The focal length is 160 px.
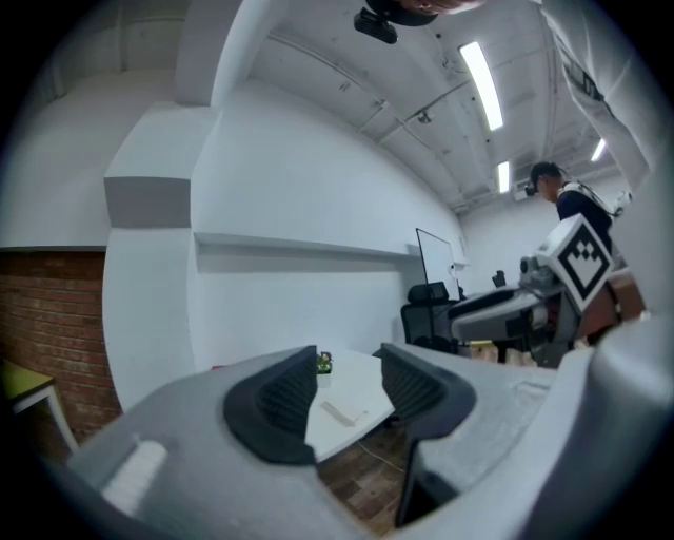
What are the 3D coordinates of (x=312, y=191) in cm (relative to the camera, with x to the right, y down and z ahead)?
(-18.3, -48.8, 93.0)

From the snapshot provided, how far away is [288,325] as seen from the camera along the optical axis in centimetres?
83.4

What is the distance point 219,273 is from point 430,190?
10.839 feet

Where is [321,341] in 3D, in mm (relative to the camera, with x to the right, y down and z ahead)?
(-123, 447, 932)

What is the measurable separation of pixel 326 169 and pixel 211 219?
85.0 centimetres

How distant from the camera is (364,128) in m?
1.49

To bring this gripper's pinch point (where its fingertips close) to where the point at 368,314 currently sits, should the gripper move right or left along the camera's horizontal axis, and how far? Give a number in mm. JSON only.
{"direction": "right", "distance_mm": 199}

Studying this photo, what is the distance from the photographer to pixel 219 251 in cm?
69.2

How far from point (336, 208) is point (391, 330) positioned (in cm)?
110.9

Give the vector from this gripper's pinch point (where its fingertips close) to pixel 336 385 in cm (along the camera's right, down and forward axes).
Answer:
(-3.0, 45.0, 48.7)

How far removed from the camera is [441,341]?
1.00 m

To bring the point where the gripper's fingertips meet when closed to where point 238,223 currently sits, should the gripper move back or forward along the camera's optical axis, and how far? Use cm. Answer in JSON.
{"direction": "forward", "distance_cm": 52.9}

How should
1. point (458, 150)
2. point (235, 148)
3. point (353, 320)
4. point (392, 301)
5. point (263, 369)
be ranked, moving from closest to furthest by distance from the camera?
point (263, 369), point (235, 148), point (353, 320), point (392, 301), point (458, 150)

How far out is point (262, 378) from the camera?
57mm

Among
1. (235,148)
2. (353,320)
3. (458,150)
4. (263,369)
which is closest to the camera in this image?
(263,369)

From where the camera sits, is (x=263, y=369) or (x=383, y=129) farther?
(x=383, y=129)

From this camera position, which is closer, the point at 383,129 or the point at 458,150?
the point at 383,129

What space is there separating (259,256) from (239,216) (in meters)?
0.24

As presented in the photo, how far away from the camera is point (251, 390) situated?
48 millimetres

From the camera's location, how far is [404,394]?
0.07 metres

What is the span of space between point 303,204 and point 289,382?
0.94m

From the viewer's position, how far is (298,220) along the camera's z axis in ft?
2.73

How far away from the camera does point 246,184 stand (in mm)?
689

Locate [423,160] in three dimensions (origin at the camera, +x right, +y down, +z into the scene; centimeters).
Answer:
(127.8, -168.4, 202.6)

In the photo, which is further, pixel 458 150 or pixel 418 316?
pixel 458 150

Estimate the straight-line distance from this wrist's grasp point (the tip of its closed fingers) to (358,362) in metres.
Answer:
0.85

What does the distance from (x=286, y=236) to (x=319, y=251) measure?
311 millimetres
